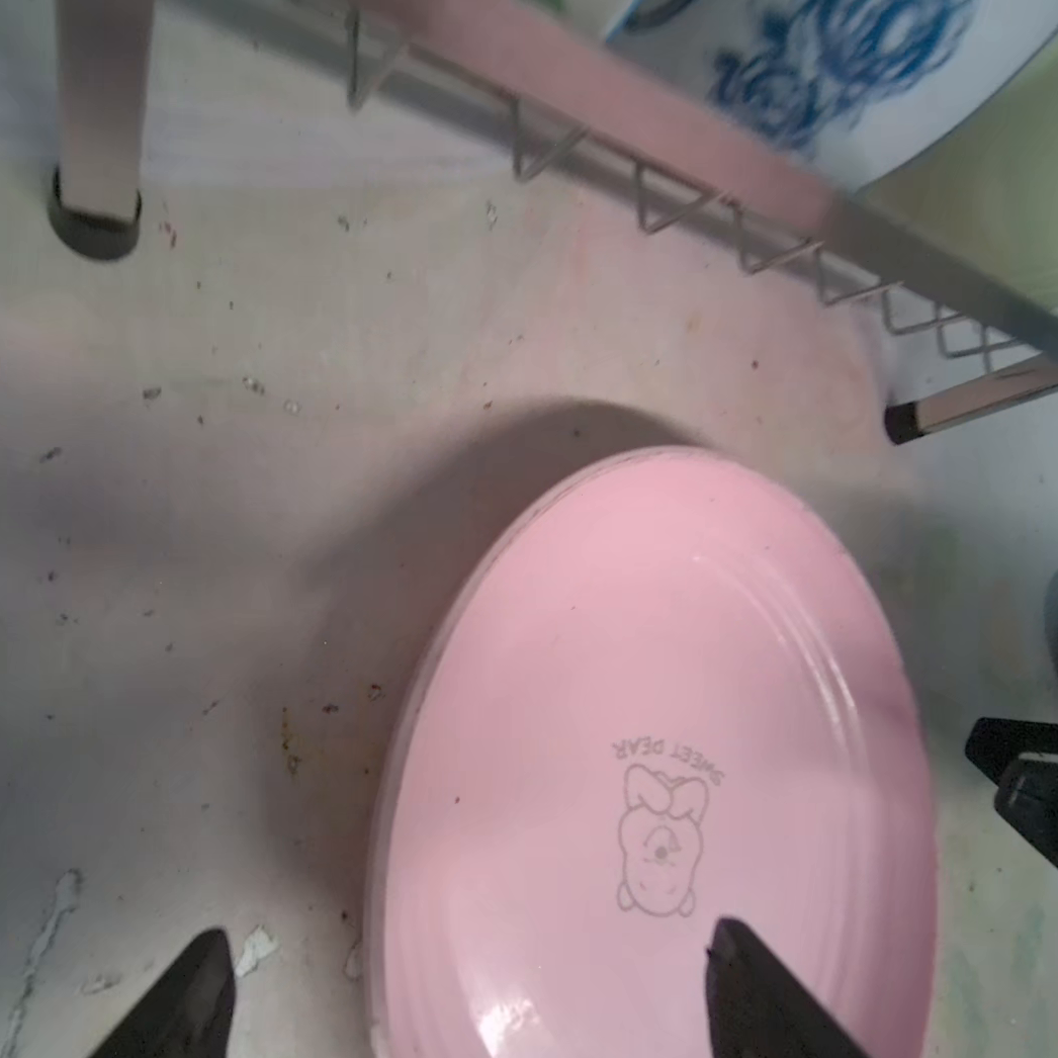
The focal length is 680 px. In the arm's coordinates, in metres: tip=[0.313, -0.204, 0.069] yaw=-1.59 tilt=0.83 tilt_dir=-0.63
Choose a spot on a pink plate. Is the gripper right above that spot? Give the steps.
Pink plate: at (657, 754)
Going straight down, the gripper lands at: (303, 865)
Offset right in the image: about 0.105 m
Offset up in the image: about 0.017 m
Image right, in the arm's axes = (cos(yaw), sin(yaw)) = (cos(-1.59), sin(-1.59)) = (-0.019, -1.000)
Image up, in the arm's axes = (-sin(yaw), cos(yaw)) = (1.000, -0.019)
Move = offset right * image right + offset up * image up = 0.105 * (-0.019, -1.000) + 0.017 * (1.000, -0.019) = (0.015, -0.105) m
New position = tip + move = (0.313, -0.204) + (0.015, -0.105) = (0.328, -0.309) m
Length of the move = sqrt(0.015^2 + (-0.105)^2) = 0.106 m
Lined up (within 0.02 m)? 0.106 >= 0.02, so no
